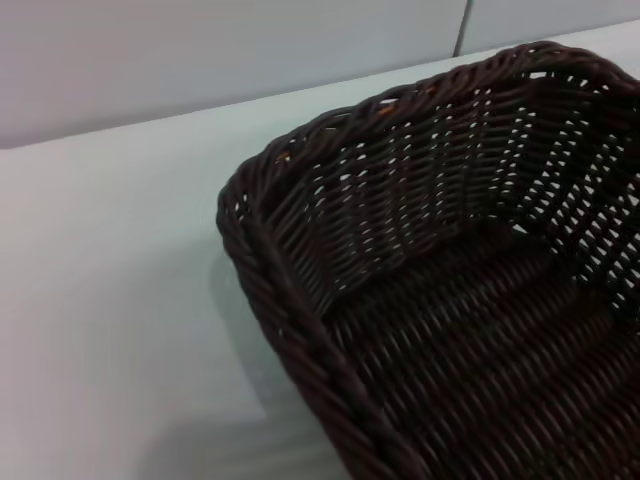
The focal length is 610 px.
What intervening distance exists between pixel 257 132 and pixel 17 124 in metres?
0.151

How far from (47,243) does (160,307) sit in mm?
80

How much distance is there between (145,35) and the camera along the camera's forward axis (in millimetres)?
377

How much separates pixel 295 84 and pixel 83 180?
0.549 ft

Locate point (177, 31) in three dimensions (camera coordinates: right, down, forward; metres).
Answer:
(-0.085, -0.132, 0.384)

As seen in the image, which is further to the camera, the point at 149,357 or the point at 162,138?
the point at 162,138

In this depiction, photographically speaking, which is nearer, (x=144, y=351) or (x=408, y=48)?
(x=144, y=351)

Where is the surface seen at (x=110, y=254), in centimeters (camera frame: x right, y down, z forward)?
(-11.5, 0.7, 34.7)

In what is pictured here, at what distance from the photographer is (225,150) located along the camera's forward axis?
0.408 meters

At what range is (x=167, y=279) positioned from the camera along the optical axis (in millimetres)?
339

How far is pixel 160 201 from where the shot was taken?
0.375 m

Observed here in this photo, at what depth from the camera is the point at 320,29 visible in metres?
0.427

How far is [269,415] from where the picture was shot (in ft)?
0.994

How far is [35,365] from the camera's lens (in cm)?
31.2

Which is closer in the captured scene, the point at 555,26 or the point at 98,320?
the point at 98,320

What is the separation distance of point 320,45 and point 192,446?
286mm

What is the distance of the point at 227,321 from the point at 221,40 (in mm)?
190

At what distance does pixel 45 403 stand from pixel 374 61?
326 millimetres

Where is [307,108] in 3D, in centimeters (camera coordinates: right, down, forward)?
(-0.4, -9.7, 44.1)

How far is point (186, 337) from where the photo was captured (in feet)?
1.062

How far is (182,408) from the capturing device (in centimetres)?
30.2
